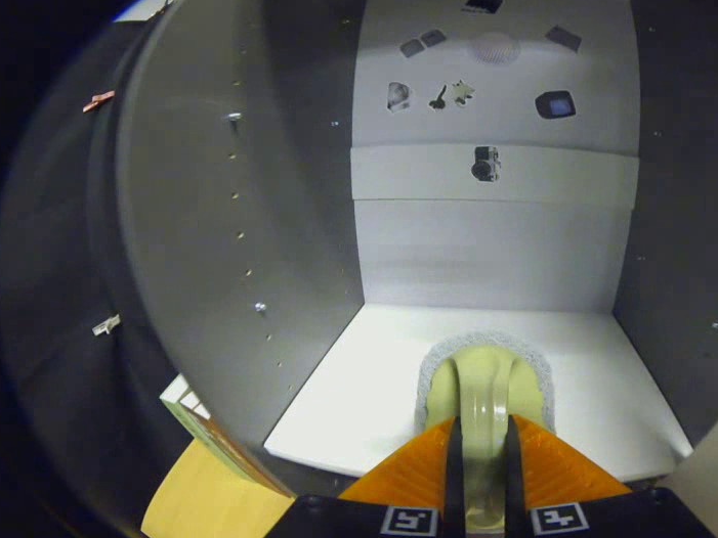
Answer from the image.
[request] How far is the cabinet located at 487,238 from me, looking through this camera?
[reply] roughly 391 millimeters
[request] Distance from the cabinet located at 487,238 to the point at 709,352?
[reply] roughly 295 millimeters
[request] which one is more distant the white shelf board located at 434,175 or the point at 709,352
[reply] the white shelf board located at 434,175
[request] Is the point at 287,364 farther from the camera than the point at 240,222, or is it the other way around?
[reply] the point at 287,364
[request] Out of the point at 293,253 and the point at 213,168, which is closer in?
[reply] the point at 213,168
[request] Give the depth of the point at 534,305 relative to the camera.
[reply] roughly 400 millimeters
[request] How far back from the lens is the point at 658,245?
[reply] roughly 237 millimeters
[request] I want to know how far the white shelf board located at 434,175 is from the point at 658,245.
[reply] roughly 274 millimeters
